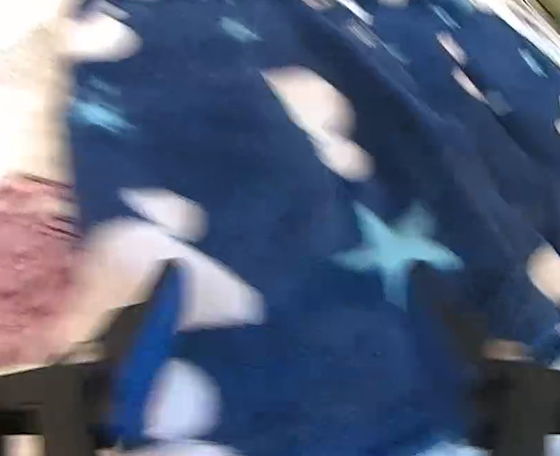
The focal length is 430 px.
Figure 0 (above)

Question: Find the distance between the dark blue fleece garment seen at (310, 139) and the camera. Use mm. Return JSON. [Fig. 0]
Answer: {"value_mm": 219}

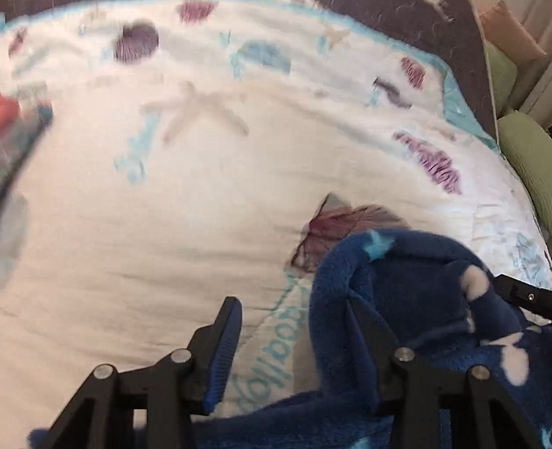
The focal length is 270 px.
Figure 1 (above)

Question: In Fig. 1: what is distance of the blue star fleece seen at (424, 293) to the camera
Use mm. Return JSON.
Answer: {"value_mm": 138}

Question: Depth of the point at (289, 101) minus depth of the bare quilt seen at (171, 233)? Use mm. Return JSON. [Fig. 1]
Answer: {"value_mm": 116}

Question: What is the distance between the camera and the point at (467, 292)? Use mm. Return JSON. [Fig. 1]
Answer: {"value_mm": 140}

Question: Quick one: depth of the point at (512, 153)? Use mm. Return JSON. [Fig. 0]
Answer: {"value_mm": 250}

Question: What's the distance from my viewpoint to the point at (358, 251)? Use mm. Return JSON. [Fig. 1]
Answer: {"value_mm": 139}

